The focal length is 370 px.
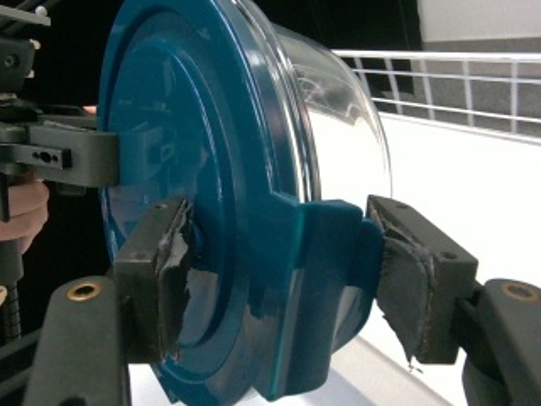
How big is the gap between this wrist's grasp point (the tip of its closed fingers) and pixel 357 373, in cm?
29.6

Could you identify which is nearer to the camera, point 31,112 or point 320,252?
point 320,252

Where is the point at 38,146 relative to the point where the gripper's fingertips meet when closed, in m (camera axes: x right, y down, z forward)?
(-0.100, -0.033, 0.036)

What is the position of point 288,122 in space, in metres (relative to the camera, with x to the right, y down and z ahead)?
(0.004, -0.018, 0.082)

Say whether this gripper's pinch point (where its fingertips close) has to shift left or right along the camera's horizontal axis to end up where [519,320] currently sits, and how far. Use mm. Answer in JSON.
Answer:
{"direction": "right", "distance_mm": 39}

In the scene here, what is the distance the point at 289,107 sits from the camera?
0.273 feet

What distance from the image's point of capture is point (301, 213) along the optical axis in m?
0.07

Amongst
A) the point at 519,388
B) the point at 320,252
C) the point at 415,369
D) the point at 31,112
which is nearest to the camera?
the point at 519,388

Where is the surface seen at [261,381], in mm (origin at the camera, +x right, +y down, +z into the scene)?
(-2, 43, 88)

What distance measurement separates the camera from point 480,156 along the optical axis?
1.543 feet

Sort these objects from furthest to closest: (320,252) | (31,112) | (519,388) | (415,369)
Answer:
(415,369)
(31,112)
(320,252)
(519,388)

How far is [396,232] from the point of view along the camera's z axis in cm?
8.6

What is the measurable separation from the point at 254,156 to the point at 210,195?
0.02 meters

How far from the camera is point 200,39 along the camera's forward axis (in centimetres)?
9.6

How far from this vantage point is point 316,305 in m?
0.08

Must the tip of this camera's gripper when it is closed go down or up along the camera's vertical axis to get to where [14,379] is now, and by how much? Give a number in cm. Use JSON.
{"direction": "down", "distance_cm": 2.1}

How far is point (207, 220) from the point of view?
0.10 m

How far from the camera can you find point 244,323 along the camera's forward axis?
9.2 cm

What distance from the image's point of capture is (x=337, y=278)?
0.08m

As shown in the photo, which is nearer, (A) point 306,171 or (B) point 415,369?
(A) point 306,171

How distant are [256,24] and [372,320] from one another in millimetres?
351

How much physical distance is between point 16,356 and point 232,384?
2.27 inches

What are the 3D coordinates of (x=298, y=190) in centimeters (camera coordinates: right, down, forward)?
(0.6, -0.3, 8.1)

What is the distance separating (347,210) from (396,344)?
325 mm

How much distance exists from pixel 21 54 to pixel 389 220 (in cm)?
23.3
